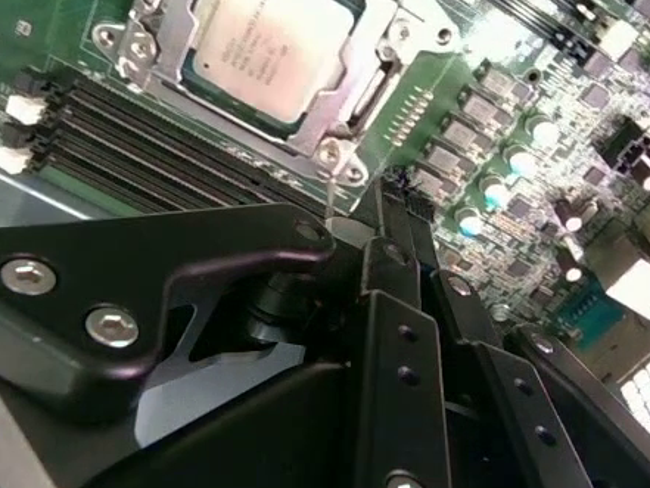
Operator: What's the distance from my viewpoint to the cpu cover at pixel [339, 121]?
Robot: Around 0.197 meters.
Operator: How far back from the lens is the point at [562, 37]?
Robot: Around 0.176 meters.
Operator: How far away does the point at [463, 416] sit from the point where this was shot?
Robot: Around 0.090 meters.
